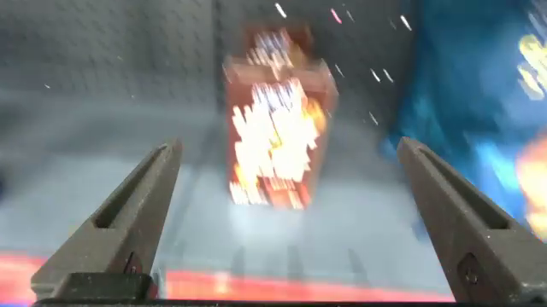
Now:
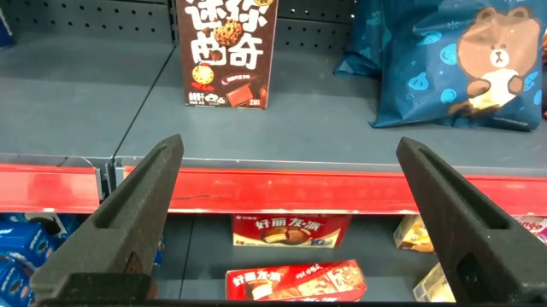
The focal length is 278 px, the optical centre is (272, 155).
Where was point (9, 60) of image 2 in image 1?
[78, 134]
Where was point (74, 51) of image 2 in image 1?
[131, 122]
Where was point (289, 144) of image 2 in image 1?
[329, 258]
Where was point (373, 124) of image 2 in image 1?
[418, 231]
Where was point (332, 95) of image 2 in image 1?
[374, 185]
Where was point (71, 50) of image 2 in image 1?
[129, 121]
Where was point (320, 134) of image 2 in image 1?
[361, 243]
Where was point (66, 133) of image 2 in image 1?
hidden
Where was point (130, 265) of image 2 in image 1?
on the gripper
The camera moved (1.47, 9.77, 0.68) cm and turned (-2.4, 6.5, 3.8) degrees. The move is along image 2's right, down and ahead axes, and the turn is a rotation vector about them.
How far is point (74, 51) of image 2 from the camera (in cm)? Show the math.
Same point in image 1: (131, 122)
Lens distortion: small
With the camera's turn undone = (131, 122) rotated by (2.4, -6.5, -3.8) degrees = (85, 119)
Shift in y = 119 - 51 = 68 px
Pixels from centre = 119 - 155 = -36 px
Depth = (focal length * move down - pixels from centre * move ahead) / shift = (278 * 9.77 - (-36) * 0.68) / 68 = (2716.06 - (-24.48)) / 68 = 2740.54 / 68 = 40.3 cm
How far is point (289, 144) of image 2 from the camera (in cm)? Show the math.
Same point in image 1: (329, 258)
Lens distortion: small
With the camera's turn undone = (329, 258) rotated by (2.4, -6.5, -3.8) degrees = (302, 240)
Shift in y = 240 - 144 = 96 px
Pixels from centre = 240 - 155 = 85 px
Depth = (focal length * move down - pixels from centre * move ahead) / shift = (278 * 9.77 - 85 * 0.68) / 96 = (2716.06 - 57.8) / 96 = 2658.26 / 96 = 27.7 cm
